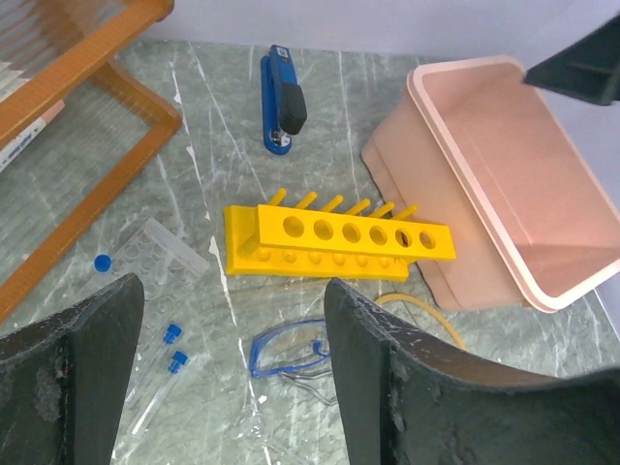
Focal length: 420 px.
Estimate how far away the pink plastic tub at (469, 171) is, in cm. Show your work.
True span ≈ 27.7 cm
Opposite edges: (408, 77), (561, 308)
Span in pixels = √((561 − 408)² + (308 − 77)²) = 277 px
Depth = focal length × true span / span in pixels = 420 × 27.7 / 277 = 42.0 cm
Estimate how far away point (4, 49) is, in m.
0.289
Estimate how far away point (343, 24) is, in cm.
59.8
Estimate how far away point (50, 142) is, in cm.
42.9
